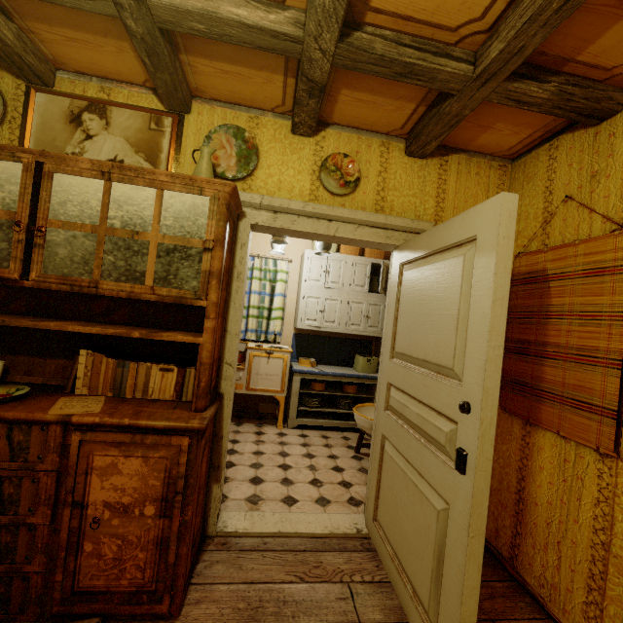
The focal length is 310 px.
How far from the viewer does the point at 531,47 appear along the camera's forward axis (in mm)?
1354

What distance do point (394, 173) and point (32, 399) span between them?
2614 mm

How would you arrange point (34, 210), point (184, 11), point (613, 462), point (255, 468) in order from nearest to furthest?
1. point (184, 11)
2. point (613, 462)
3. point (34, 210)
4. point (255, 468)

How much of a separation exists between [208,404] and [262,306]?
2.95 m

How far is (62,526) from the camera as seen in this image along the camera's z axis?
4.71ft

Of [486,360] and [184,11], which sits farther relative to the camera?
[184,11]

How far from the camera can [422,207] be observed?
2.34m

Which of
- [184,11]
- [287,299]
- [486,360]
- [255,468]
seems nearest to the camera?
[486,360]

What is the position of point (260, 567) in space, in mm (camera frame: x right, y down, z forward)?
(-308, 1540, 1878)

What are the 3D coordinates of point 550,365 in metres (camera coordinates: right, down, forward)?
(1.45, 0.33, 1.89)

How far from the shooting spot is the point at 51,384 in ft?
6.15

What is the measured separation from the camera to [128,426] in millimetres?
1461

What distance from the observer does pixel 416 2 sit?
1.34m

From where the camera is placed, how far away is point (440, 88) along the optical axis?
1.65 meters

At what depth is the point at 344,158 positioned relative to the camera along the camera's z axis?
2227 millimetres

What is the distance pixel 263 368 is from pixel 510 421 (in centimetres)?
281

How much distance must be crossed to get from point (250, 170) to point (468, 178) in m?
1.64

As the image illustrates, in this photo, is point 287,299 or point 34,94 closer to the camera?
point 34,94

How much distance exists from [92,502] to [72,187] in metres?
1.55

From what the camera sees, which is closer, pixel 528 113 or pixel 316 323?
pixel 528 113

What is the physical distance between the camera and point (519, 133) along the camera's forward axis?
2123 mm

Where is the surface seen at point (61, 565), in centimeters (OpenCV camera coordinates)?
(-115, 117, 143)

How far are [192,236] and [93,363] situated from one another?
3.02 ft
